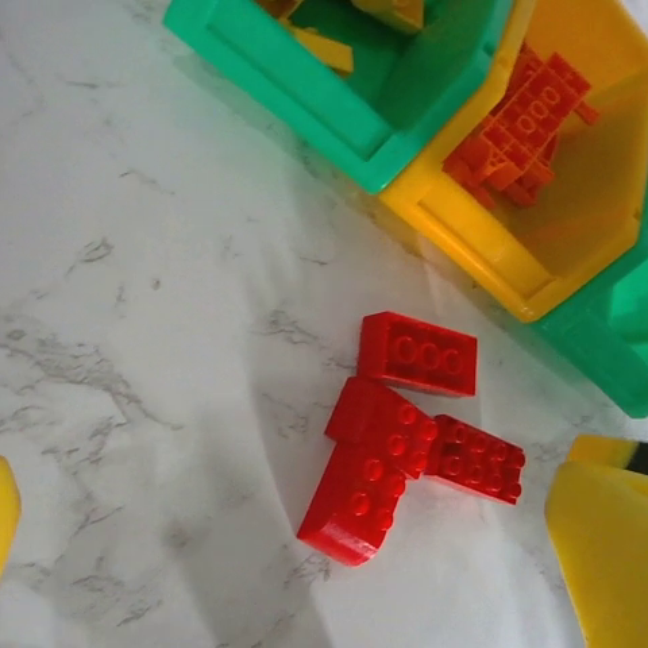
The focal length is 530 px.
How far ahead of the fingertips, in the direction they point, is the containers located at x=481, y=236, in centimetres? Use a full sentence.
The axial distance from the jaws to the containers located at x=481, y=236 is 18.6 centimeters.
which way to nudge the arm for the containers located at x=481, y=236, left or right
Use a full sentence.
For alignment with the containers located at x=481, y=236, the direction of travel is right.
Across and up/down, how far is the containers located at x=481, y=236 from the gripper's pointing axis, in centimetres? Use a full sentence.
To line the gripper up with the containers located at x=481, y=236 in its own frame, it should move 9.9 centimeters right and 2.1 centimeters down.
